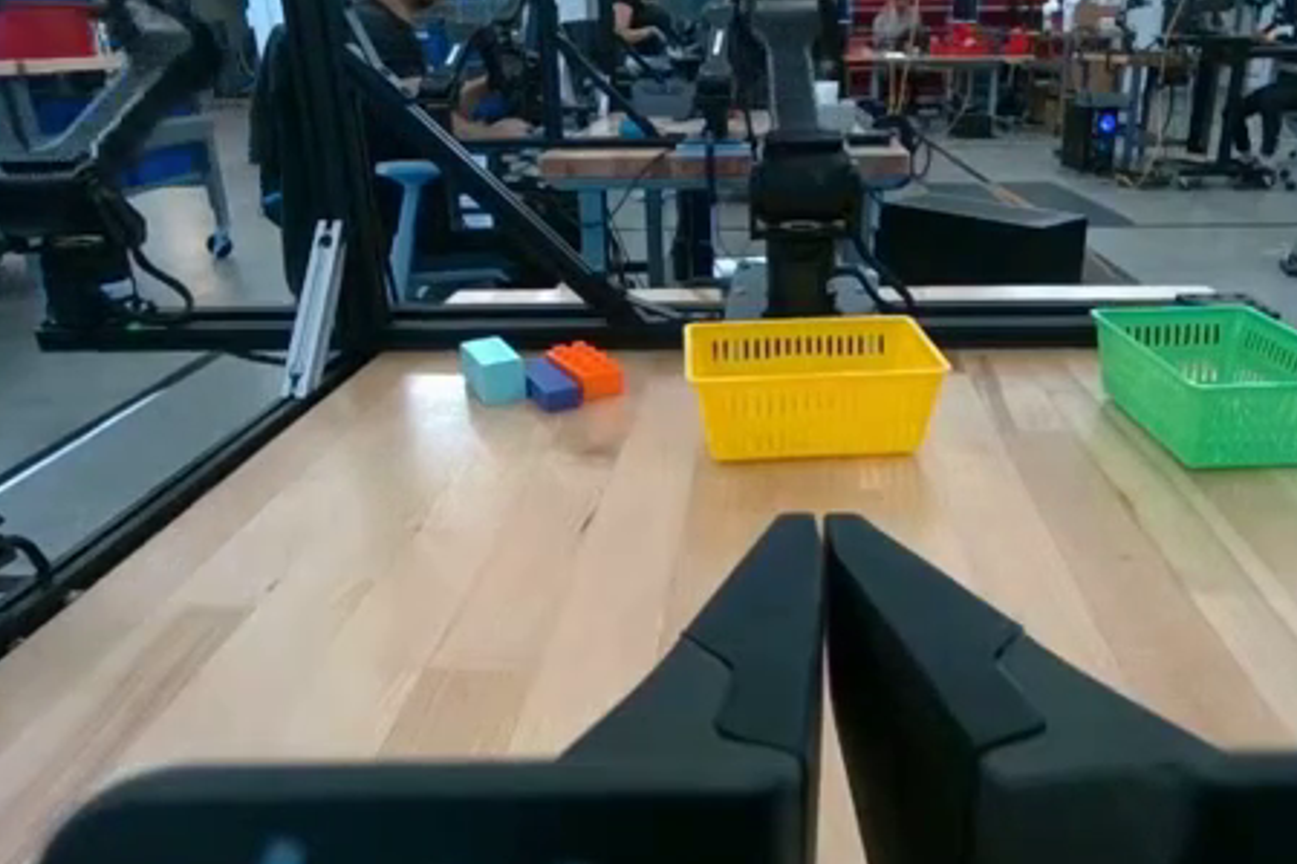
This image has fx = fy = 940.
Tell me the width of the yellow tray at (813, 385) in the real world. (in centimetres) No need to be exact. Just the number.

14

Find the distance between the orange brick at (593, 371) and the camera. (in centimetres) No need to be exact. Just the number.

67

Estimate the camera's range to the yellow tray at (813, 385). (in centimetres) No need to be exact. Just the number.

53

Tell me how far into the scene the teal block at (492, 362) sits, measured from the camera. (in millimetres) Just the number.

650

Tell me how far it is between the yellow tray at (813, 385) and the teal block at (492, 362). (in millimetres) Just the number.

244

